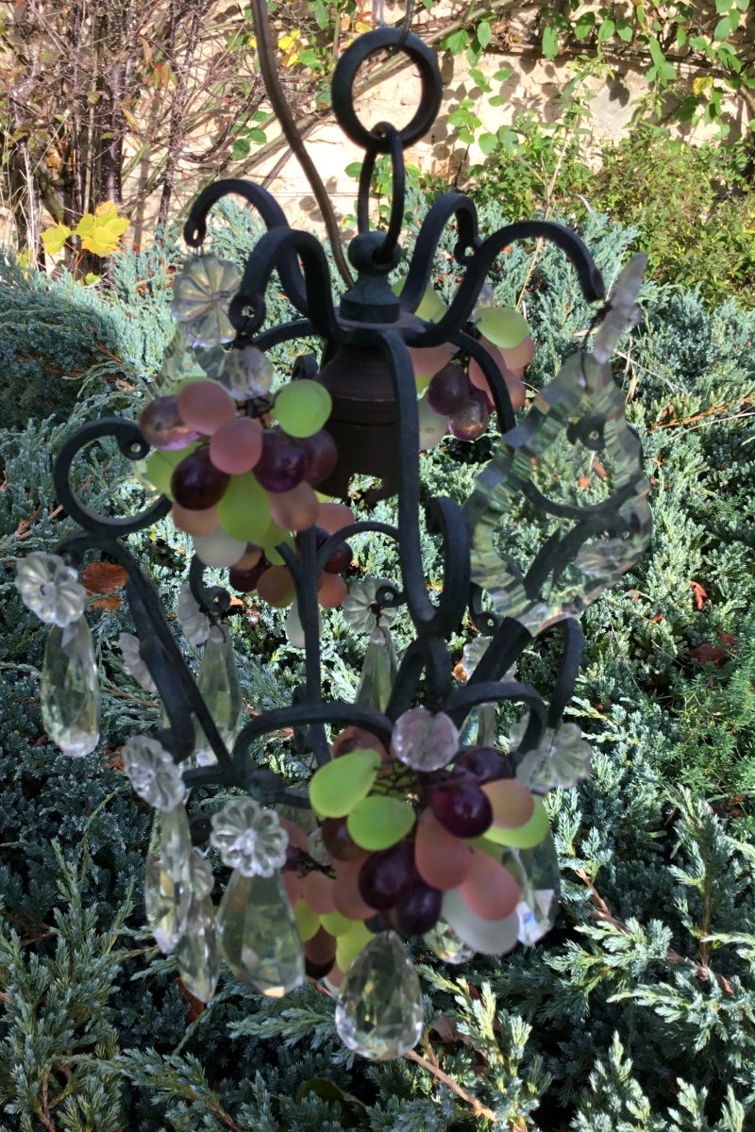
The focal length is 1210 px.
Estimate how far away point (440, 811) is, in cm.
43.5
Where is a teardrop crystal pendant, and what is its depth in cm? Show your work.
Position in the image: (169, 877)
Edges: (165, 953), (171, 809)
Apparent span = √((171 - 165)² + (953 - 809)²) = 144 px
Actual span ≈ 5.9 cm
Distance from the camera = focal length × actual span / apparent span = 1210 × 5.9 / 144 = 49.6 cm
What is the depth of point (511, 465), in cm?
45.0
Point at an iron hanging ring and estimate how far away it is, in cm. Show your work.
Position in the image: (394, 191)
Edges: (381, 259), (386, 123)
Apparent span = √((386 - 381)² + (259 - 123)²) = 136 px
Actual span ≈ 5.9 cm
Distance from the camera = focal length × actual span / apparent span = 1210 × 5.9 / 136 = 52.5 cm
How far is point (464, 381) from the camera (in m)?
0.59
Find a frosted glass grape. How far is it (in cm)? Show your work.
Position in the image: (478, 927)
Edges: (443, 906), (514, 946)
Apparent span = √((514 - 443)² + (946 - 906)²) = 81 px
Actual span ≈ 3.0 cm
Distance from the camera = focal length × actual span / apparent span = 1210 × 3.0 / 81 = 44.8 cm
